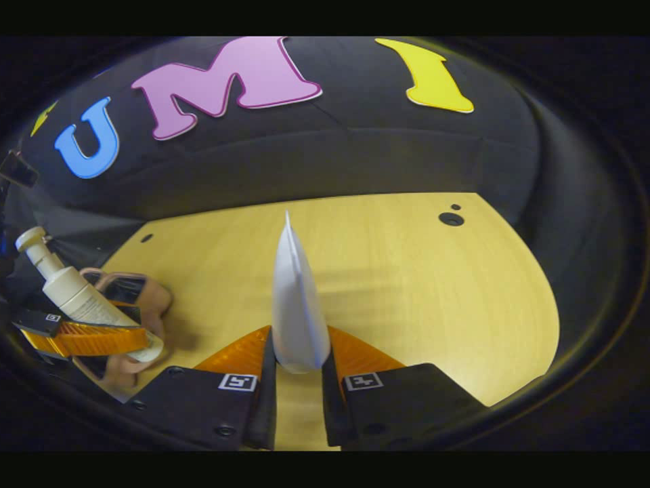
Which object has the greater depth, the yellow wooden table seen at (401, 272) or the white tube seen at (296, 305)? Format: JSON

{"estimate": "yellow wooden table"}

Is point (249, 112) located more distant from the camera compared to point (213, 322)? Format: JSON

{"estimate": true}

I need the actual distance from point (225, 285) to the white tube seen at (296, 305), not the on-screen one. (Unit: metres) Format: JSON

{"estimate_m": 0.26}

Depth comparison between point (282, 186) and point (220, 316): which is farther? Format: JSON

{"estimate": "point (282, 186)"}

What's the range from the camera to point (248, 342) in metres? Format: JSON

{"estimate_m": 0.11}

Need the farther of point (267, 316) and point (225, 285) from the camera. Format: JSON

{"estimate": "point (225, 285)"}

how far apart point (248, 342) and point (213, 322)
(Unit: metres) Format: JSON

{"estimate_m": 0.19}

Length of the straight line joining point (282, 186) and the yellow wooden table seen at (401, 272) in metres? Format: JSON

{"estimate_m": 0.35}

